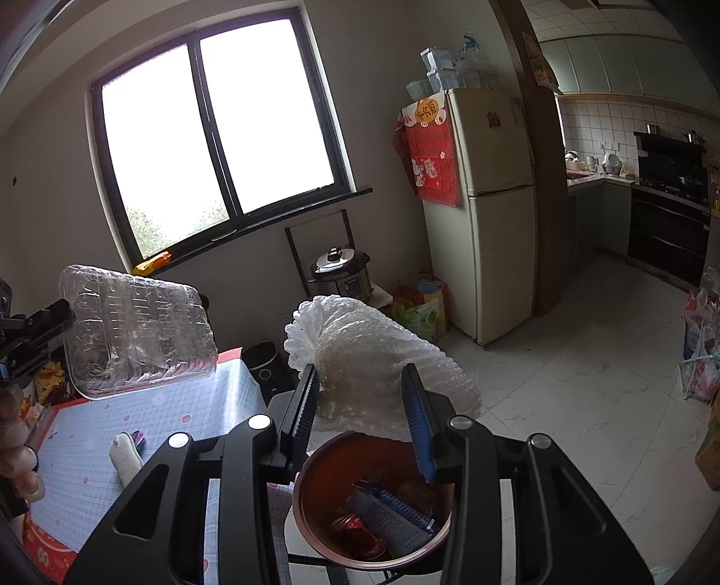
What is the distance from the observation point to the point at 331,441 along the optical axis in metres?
0.43

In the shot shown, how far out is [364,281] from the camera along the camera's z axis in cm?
131.7

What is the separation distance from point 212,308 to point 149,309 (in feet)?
4.58

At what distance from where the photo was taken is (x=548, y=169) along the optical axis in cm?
114.9

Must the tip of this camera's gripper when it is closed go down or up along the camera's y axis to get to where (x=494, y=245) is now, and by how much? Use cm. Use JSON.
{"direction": "up", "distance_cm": 30.3}

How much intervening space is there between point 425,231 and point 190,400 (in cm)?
161.4

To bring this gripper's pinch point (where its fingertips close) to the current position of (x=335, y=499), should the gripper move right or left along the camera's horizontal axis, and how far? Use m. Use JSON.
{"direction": "left", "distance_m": 0.044}

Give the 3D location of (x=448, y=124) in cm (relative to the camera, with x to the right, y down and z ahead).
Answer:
(39.8, -77.5, 100.0)

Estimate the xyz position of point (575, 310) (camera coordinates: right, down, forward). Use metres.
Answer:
(1.506, 0.076, 1.486)

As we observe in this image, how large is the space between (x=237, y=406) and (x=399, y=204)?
4.804 feet

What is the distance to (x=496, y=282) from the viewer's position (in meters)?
1.31

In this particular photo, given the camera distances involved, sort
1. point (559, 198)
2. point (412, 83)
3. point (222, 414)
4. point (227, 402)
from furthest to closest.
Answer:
point (559, 198)
point (412, 83)
point (227, 402)
point (222, 414)

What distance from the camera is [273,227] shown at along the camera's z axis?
4.647 ft

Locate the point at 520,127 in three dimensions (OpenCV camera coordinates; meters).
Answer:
(0.810, -0.864, 1.008)

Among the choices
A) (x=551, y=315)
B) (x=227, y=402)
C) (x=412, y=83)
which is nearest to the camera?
(x=227, y=402)

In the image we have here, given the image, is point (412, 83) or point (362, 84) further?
point (362, 84)

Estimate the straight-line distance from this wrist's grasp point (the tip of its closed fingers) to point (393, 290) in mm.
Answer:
1713

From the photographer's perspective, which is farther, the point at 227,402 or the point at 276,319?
the point at 276,319

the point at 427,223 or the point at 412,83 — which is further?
the point at 427,223

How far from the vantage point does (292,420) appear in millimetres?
79

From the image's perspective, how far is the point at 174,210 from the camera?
4.188 feet

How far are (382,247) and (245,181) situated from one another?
924 mm

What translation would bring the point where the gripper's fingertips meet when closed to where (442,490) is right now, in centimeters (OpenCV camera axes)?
(14.4, 29.3, 25.0)

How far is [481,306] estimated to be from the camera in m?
1.35

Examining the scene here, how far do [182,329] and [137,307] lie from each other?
2.10 inches

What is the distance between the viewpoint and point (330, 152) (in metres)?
1.52

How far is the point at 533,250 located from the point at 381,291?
3.001 ft
